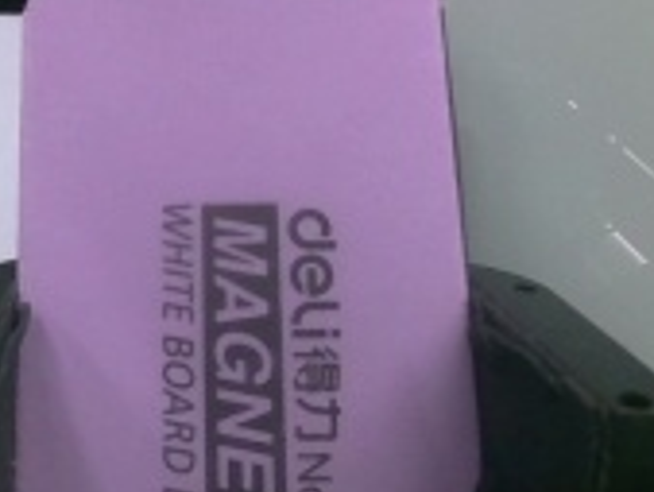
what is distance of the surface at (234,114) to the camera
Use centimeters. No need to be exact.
That's 9 cm.
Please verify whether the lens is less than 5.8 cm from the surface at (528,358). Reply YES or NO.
NO.
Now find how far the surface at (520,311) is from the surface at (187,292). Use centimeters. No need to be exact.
It's about 3 cm.
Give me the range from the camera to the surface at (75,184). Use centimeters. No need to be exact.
9 cm or so.
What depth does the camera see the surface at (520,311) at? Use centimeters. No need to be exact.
9 cm from the camera.
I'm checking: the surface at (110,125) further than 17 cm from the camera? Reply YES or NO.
NO.
